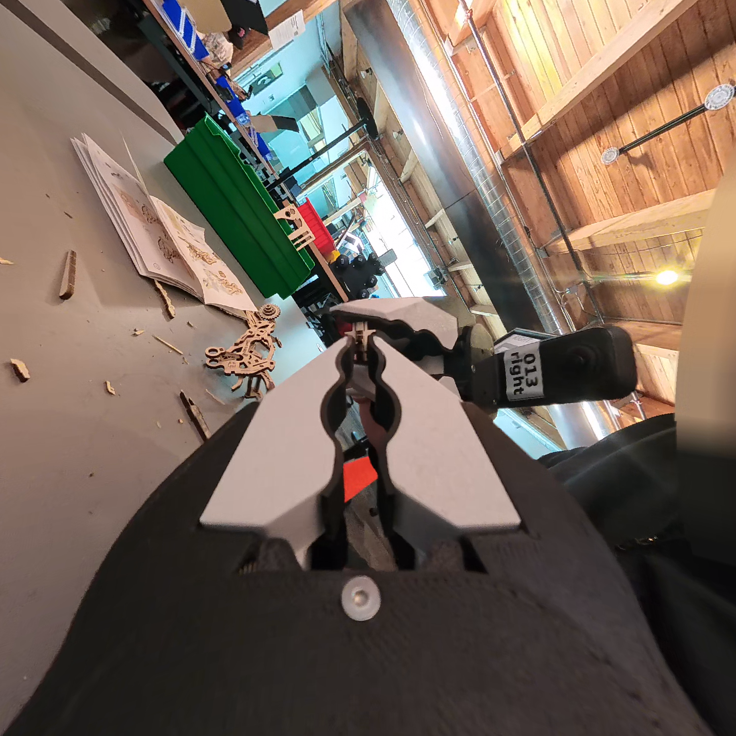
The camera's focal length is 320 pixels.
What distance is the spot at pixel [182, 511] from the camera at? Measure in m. about 0.065 m
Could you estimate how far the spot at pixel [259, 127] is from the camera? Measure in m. about 3.282 m
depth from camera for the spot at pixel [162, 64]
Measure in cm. about 247.3 cm
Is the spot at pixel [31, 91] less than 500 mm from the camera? yes
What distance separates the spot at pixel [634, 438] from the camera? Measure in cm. about 29.7 cm
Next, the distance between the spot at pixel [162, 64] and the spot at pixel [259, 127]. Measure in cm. about 93.8 cm
